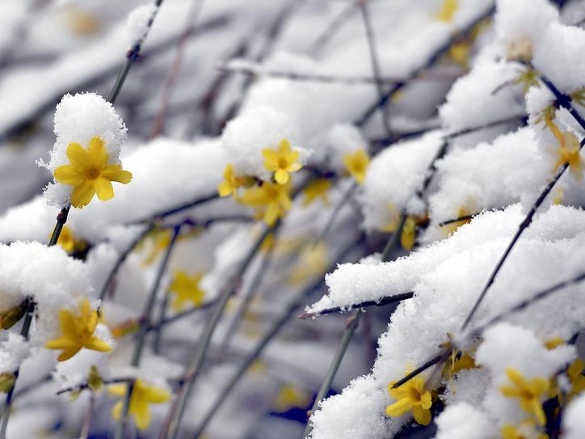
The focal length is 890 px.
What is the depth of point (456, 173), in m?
0.356
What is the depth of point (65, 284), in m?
0.306
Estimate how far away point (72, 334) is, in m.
0.297
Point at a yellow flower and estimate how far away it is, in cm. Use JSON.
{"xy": [90, 173], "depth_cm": 29.5}
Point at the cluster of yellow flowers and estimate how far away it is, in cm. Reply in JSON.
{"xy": [281, 179], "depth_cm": 34.1}
